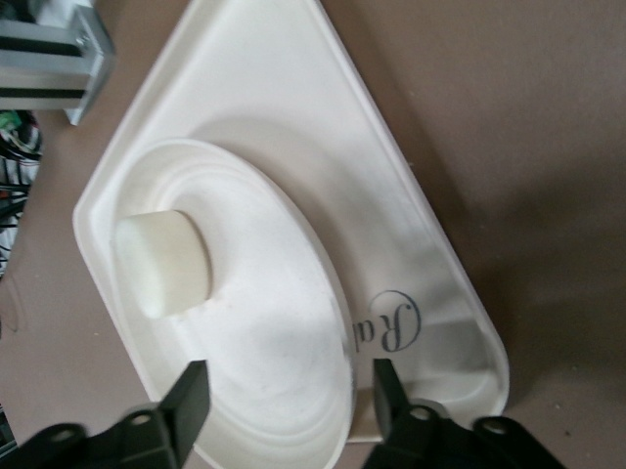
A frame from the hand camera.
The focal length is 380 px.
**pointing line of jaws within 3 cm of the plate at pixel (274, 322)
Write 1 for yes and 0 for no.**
1

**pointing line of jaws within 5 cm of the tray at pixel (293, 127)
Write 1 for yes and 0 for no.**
0

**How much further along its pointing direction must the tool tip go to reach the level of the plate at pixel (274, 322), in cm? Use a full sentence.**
The along-axis distance from the fingertips to the plate at pixel (274, 322) works out to 5.4 cm.

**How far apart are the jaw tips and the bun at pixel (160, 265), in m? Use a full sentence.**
Distance from the claw tips to the bun at pixel (160, 265) is estimated at 0.104 m.

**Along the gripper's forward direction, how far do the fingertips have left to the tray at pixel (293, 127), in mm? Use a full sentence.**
In the pointing direction, the distance still to close between the jaws and the tray at pixel (293, 127) is 28 mm.

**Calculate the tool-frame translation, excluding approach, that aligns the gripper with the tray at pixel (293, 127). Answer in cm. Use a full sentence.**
Aligning the claw with the tray at pixel (293, 127) in the gripper's own frame takes 0.1 cm to the right and 10.9 cm up.

